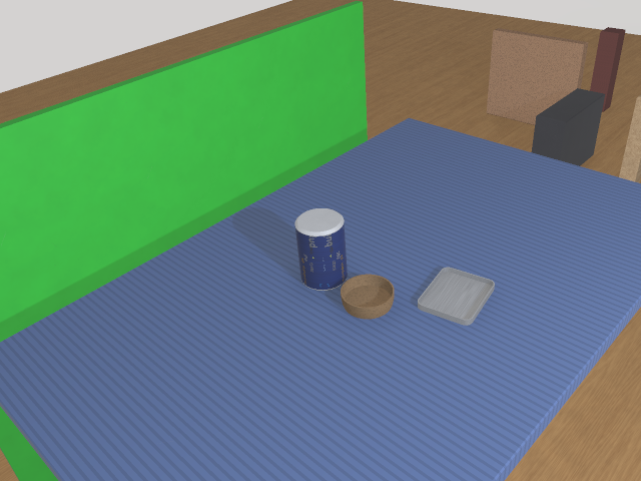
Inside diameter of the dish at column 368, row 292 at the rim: 7.5 cm
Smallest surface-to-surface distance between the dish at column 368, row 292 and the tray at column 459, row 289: 3.5 cm
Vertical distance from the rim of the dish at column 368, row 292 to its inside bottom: 1.9 cm
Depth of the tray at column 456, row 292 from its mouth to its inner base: 0.8 cm
